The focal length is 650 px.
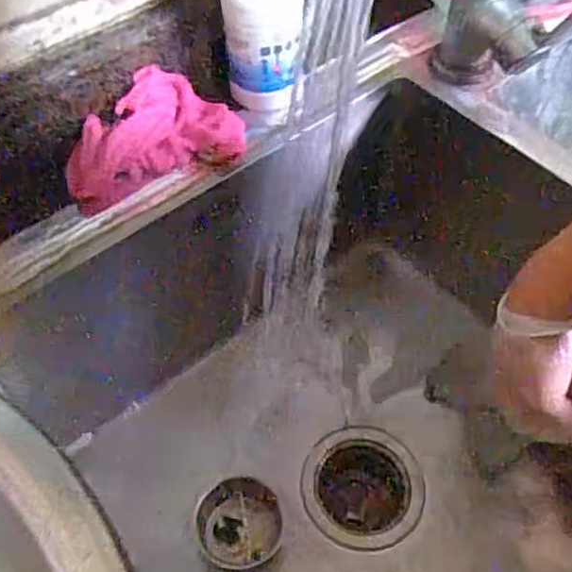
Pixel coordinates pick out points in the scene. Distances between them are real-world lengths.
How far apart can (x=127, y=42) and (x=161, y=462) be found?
1.201ft

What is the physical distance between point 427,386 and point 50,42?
0.446 metres

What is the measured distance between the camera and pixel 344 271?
2.091 feet

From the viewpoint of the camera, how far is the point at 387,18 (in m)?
0.714

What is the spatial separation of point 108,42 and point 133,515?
396 mm

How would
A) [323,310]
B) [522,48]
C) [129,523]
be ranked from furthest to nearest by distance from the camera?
[323,310], [129,523], [522,48]

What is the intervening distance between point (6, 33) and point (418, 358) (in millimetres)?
450

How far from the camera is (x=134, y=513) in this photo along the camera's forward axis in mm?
580

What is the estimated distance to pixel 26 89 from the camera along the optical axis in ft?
1.476

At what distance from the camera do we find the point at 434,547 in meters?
0.575

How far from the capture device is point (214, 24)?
1.679ft

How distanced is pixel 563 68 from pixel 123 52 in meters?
0.420

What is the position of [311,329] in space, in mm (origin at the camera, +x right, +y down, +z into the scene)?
(25, 43, 649)

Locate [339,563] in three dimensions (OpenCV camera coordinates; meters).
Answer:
(0.046, 0.240, 0.569)

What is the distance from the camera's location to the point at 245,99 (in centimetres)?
52.8

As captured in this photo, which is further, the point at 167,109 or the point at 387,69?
the point at 387,69

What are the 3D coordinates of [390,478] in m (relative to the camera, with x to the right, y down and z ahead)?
(0.096, 0.177, 0.606)

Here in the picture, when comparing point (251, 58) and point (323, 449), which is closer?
point (251, 58)

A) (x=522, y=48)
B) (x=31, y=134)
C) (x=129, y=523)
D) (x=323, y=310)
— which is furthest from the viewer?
(x=323, y=310)

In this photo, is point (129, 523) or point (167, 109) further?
point (129, 523)

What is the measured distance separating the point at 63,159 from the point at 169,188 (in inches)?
3.12

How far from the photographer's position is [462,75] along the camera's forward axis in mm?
554

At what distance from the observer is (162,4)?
487 mm
